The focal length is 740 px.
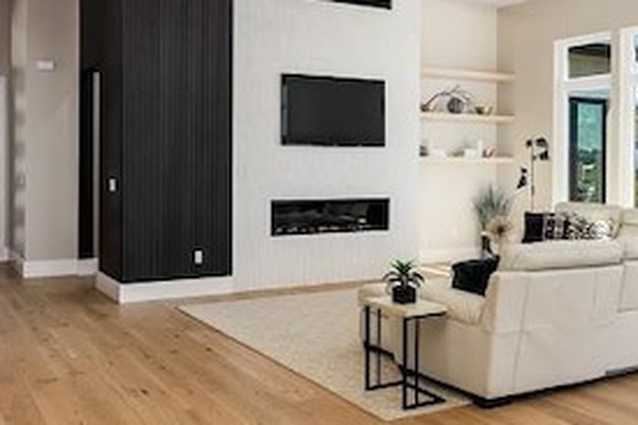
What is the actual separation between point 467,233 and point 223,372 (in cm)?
599

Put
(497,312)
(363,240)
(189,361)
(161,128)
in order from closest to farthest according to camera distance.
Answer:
(497,312) < (189,361) < (161,128) < (363,240)

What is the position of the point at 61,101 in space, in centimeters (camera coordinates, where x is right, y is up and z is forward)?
(-298, 130, 842)

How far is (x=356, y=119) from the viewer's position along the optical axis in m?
8.01

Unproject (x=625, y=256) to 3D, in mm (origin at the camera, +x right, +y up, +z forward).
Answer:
(1812, -249, 4448)

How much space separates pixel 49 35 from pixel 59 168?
152 cm

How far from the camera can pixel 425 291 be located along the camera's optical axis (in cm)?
456

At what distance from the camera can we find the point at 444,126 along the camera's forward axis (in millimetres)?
9757

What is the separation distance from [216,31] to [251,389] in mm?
3935

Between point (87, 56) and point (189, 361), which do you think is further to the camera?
point (87, 56)

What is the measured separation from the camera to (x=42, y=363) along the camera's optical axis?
16.0ft

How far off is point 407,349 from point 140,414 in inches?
60.6

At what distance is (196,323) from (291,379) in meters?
1.63

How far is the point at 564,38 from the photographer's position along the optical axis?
923cm

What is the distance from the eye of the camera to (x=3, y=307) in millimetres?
6537

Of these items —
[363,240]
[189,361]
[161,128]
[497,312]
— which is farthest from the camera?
[363,240]

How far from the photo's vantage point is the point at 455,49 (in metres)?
9.86

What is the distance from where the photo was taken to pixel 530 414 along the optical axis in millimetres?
4046

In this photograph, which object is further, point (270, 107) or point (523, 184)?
point (523, 184)

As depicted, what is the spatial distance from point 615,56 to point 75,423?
733 centimetres

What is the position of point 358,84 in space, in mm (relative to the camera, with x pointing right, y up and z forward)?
(429, 1413, 8013)

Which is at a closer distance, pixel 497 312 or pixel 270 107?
pixel 497 312

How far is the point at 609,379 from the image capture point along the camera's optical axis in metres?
4.67
